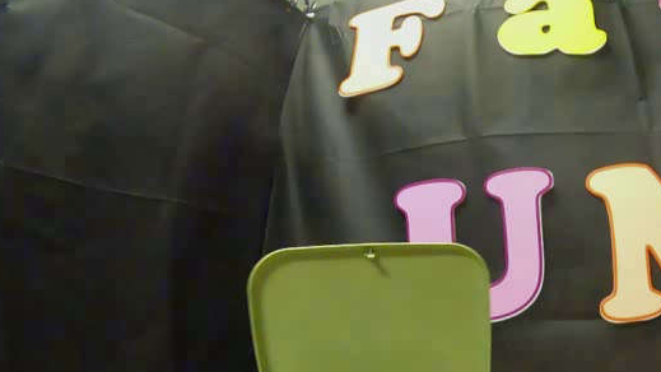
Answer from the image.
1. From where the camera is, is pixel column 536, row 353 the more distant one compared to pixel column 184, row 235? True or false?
False
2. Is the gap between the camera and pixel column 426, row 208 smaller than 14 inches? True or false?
False
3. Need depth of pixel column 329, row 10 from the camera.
44.5 inches
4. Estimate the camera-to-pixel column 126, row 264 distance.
24.2 inches
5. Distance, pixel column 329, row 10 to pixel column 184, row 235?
32.6 inches
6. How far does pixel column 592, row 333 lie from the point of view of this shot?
19.6 inches
